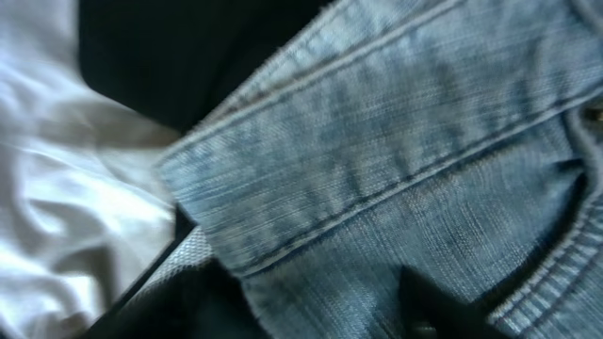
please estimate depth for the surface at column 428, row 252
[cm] 10.2cm
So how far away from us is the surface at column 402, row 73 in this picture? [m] 0.097m
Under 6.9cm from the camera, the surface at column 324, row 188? No
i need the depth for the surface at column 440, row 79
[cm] 9.9cm
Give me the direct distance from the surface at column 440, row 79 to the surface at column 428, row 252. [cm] 5.7cm
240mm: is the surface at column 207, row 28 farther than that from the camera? No
